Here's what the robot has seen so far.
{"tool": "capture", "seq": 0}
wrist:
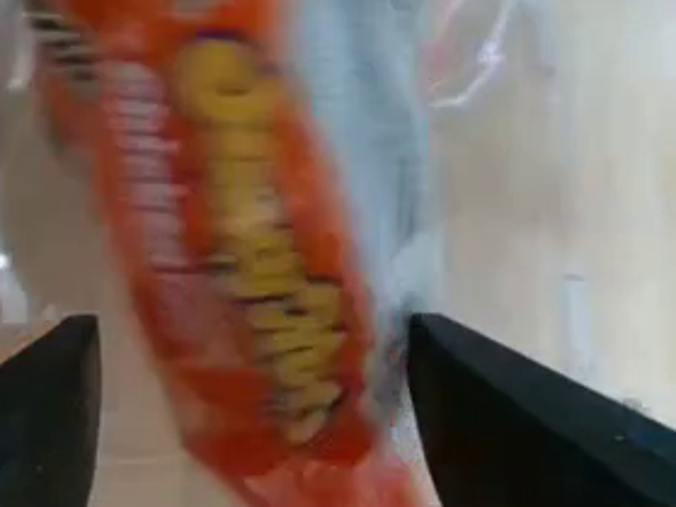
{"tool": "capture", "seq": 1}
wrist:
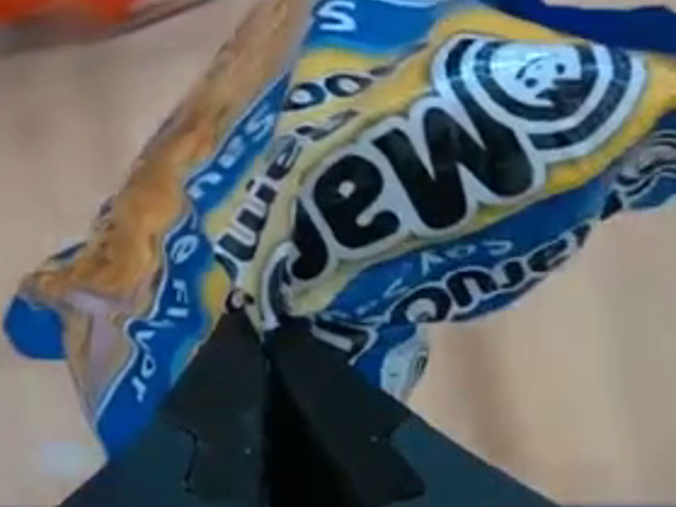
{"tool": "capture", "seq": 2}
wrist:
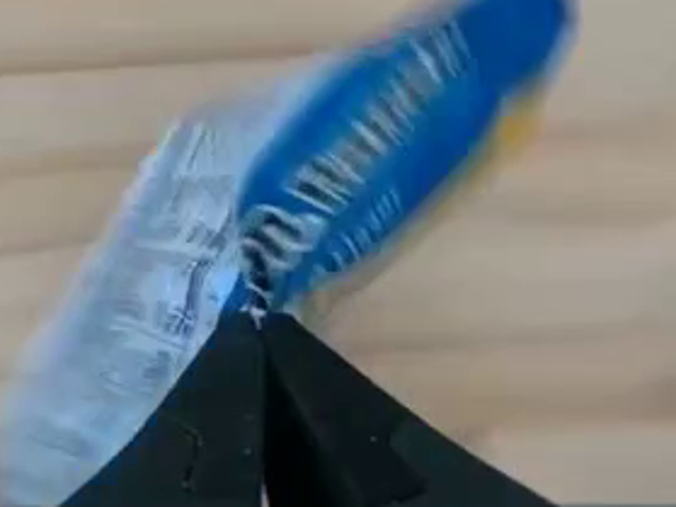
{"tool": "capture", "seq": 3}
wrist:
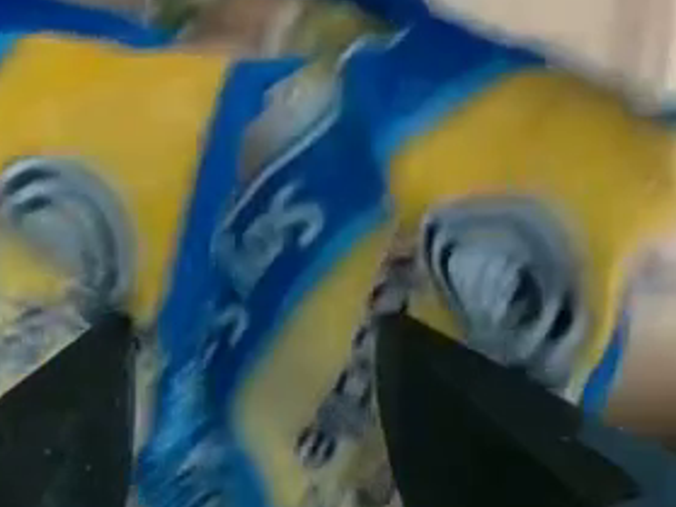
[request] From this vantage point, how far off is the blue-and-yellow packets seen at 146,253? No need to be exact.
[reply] By my estimate, the blue-and-yellow packets seen at 146,253 are 10 cm from the camera.
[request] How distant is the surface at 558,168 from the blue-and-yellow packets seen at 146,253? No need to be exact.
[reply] The direct distance between the blue-and-yellow packets seen at 146,253 and the surface at 558,168 works out to 5 cm.
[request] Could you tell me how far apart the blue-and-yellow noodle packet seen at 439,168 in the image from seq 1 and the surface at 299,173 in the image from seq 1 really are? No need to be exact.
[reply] The estimated distance from the surface at 299,173 in the image from seq 1 to the blue-and-yellow noodle packet seen at 439,168 in the image from seq 1 is 2 cm.
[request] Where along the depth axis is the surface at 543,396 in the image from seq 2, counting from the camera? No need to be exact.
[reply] The distance between the lens and the surface at 543,396 in the image from seq 2 is 25 cm.
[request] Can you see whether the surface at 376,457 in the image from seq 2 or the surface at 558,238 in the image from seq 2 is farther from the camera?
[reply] Depth comparison of the surface at 376,457 in the image from seq 2 and the surface at 558,238 in the image from seq 2: the farther is the surface at 558,238 in the image from seq 2.
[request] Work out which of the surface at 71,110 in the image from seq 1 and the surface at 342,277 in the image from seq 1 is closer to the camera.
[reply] Weighing the surface at 71,110 in the image from seq 1 against the surface at 342,277 in the image from seq 1 for camera distance, the nearer is the surface at 342,277 in the image from seq 1.
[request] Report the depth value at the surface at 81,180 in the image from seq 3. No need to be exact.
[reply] The camera is separated from the surface at 81,180 in the image from seq 3 by 10 cm.
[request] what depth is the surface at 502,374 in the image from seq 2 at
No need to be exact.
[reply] The surface at 502,374 in the image from seq 2 is at a depth of 24 cm.
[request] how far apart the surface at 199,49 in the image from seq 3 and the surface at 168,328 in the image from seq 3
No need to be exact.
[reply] The segment joining the surface at 199,49 in the image from seq 3 and the surface at 168,328 in the image from seq 3 has a length of 4 cm.
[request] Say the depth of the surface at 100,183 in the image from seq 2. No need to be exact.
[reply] The surface at 100,183 in the image from seq 2 lies at roughly 22 cm from the camera.
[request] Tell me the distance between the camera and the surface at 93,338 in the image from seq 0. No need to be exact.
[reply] The range from the camera to the surface at 93,338 in the image from seq 0 is 9 cm.
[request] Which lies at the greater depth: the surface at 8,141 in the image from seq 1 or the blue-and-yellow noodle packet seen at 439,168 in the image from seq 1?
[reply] Checking the surface at 8,141 in the image from seq 1 against the blue-and-yellow noodle packet seen at 439,168 in the image from seq 1, the farther from the camera turns out to be the surface at 8,141 in the image from seq 1.
